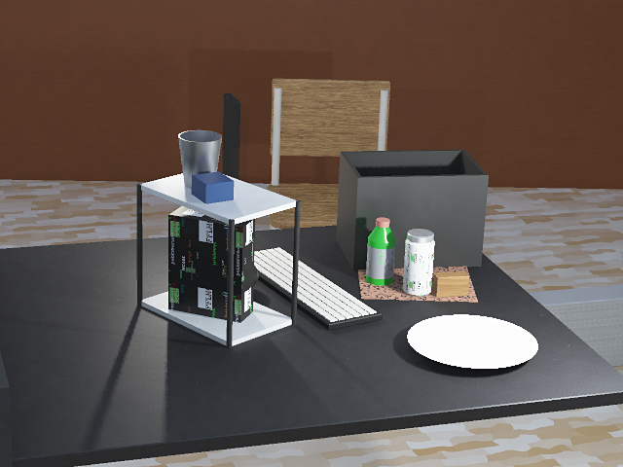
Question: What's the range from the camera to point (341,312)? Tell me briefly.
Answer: Roughly 3.03 m from the viewpoint.

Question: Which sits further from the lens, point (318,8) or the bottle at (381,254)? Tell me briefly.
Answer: Point (318,8).

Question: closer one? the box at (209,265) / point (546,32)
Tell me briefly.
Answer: The nearer one is the box at (209,265).

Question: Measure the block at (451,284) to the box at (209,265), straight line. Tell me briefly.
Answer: Somewhere around 0.55 m.

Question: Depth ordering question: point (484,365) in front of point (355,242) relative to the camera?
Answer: Yes

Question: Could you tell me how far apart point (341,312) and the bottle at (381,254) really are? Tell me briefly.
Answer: roughly 0.22 m

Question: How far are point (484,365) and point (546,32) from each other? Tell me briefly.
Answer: It comes to 4.03 m.

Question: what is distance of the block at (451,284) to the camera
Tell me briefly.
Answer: About 3.16 m.

